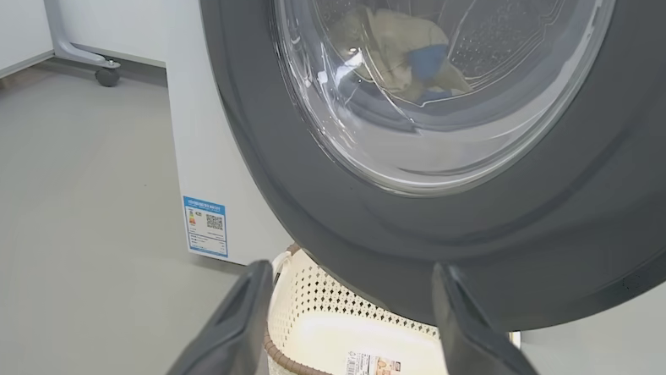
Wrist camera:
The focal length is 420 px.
The spot at (108,192) has a depth from the camera of 84.4cm.
The actual distance between the spot at (139,62) and the label at (373,366) is close to 110.8cm.
A string stretched from the spot at (108,192) to the spot at (9,312) would measure 30.8cm.
Of the pair the spot at (139,62) and the label at (373,366), the one farther out is the spot at (139,62).
The camera sees the spot at (343,364) at a depth of 56.0cm.
From the camera's viewpoint, the farther of the spot at (9,312) and the spot at (237,35) is the spot at (9,312).
Relative to the camera, the spot at (283,120) sits at a depth of 44.7cm.
In camera coordinates, the spot at (199,122) has a depth of 53.8cm.
